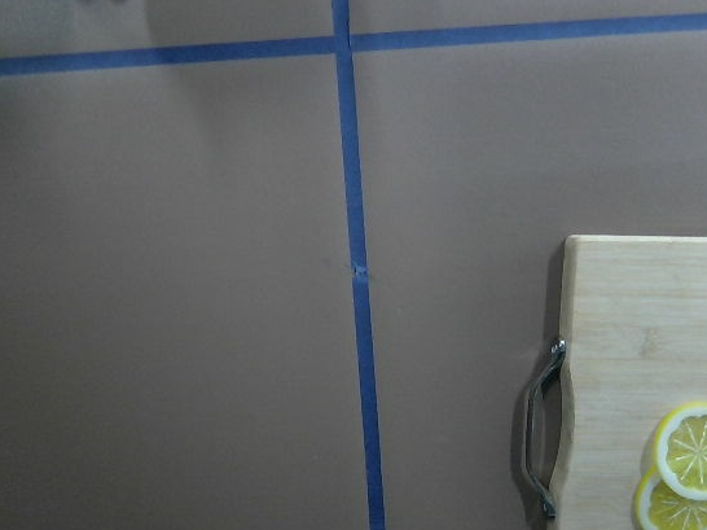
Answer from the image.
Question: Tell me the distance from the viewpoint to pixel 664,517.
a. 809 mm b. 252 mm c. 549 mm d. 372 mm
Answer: d

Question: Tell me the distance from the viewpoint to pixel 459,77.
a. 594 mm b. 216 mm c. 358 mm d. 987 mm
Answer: c

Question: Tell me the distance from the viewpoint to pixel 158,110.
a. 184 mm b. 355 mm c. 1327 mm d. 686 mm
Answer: b

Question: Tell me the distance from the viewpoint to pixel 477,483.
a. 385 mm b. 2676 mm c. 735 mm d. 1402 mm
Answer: a

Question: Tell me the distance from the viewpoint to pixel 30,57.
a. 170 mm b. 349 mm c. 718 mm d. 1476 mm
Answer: b

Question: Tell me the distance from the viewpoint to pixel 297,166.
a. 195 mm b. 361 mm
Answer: b

